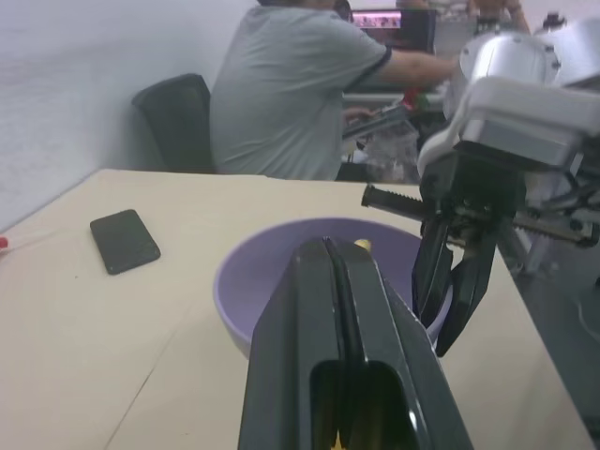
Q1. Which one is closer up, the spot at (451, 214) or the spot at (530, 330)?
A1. the spot at (451, 214)

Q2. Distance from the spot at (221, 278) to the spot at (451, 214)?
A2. approx. 14.1 cm

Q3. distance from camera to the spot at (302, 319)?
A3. approx. 6.2 cm

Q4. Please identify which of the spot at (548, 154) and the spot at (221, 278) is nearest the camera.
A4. the spot at (548, 154)

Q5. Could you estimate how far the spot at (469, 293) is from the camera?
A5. approx. 18.7 cm

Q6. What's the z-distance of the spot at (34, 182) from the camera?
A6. approx. 62.5 cm

